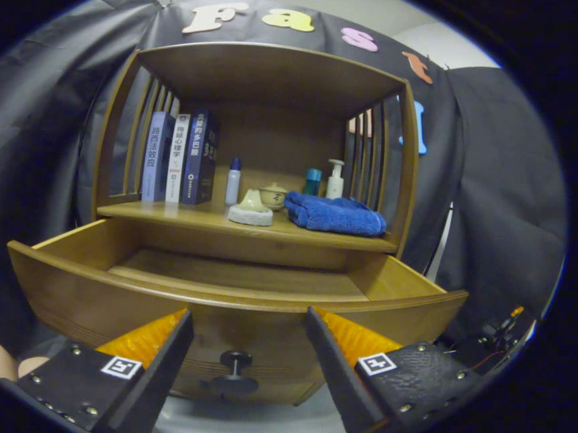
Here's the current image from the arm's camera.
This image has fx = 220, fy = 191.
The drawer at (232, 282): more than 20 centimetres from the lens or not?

Yes

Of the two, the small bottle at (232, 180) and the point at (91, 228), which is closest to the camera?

The point at (91, 228)

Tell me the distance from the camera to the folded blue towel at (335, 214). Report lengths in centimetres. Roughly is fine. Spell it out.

Thirty-seven centimetres

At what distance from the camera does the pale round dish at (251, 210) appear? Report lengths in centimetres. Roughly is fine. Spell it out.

Thirty-four centimetres

